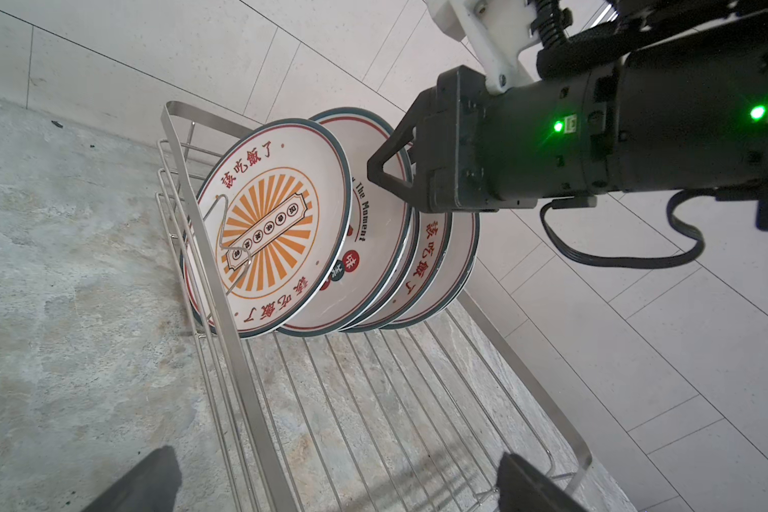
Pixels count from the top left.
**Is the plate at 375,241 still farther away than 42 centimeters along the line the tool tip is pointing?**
nope

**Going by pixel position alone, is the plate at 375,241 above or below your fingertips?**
above

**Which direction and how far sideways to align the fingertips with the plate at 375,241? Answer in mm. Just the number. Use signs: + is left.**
-33

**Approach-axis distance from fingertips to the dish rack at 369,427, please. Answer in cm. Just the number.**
17.4

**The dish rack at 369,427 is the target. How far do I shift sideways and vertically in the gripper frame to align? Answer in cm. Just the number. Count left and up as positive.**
-3.4, -19.2

